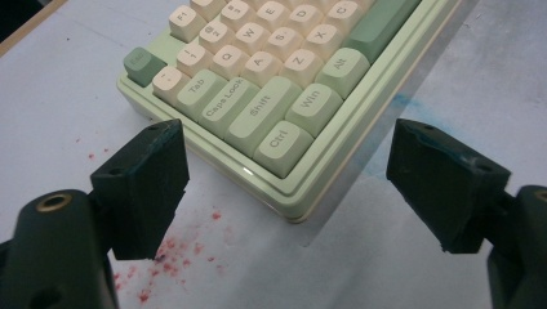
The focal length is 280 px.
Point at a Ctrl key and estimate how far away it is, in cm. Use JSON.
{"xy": [285, 144], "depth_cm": 11.7}
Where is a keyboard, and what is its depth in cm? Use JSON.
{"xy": [276, 74], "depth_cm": 14.2}
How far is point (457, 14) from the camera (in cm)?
15.9
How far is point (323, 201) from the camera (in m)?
0.13
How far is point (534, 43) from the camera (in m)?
0.14
